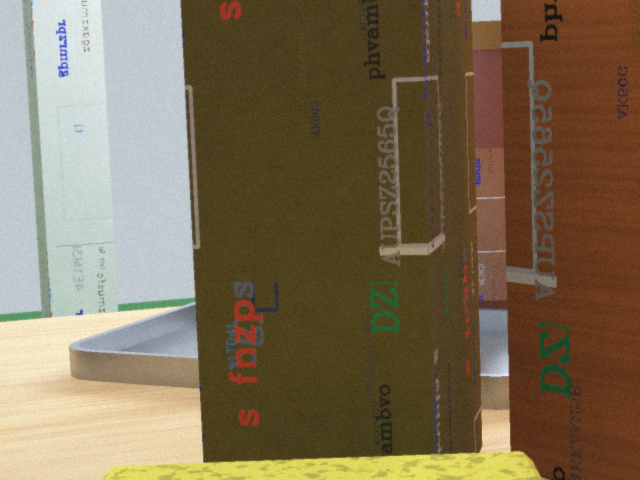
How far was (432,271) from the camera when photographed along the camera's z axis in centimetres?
36.7

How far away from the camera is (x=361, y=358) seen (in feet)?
1.211

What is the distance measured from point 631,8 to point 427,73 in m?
0.064

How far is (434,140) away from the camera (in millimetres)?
372

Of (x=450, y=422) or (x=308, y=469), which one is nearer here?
(x=308, y=469)

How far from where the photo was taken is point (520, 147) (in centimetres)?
41.9

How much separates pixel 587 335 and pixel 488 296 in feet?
0.817

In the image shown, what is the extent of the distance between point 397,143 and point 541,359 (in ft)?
0.322

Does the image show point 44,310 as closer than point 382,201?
No

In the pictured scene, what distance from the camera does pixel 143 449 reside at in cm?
47.7

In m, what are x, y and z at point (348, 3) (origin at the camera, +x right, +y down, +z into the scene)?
(0.007, -0.060, 0.358)

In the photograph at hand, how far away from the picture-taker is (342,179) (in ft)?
1.195

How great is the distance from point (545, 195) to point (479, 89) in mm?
245

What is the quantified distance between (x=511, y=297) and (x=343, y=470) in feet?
0.390

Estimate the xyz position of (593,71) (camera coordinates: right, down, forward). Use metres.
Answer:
(0.077, -0.047, 0.394)

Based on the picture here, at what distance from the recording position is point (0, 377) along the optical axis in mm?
600

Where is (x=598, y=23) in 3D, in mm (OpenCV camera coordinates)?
(77, -60, 391)

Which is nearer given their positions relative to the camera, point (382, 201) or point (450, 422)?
point (382, 201)

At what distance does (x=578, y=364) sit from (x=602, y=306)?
0.067ft

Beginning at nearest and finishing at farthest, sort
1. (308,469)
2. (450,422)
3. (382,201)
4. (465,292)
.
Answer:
1. (308,469)
2. (382,201)
3. (450,422)
4. (465,292)

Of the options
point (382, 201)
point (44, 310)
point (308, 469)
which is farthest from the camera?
point (44, 310)

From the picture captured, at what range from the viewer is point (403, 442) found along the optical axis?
369mm

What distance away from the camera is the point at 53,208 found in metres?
1.781
